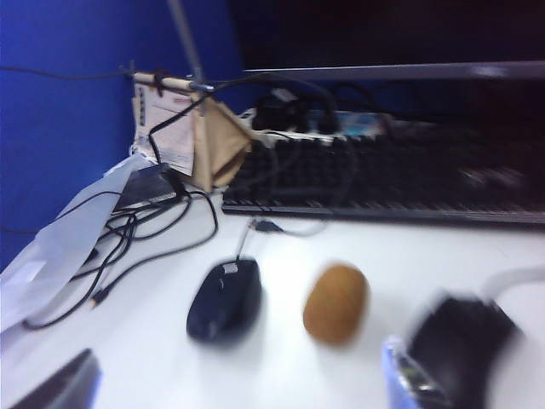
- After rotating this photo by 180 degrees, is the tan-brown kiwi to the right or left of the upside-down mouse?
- Left.
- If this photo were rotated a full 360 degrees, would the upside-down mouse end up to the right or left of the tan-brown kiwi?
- Left.
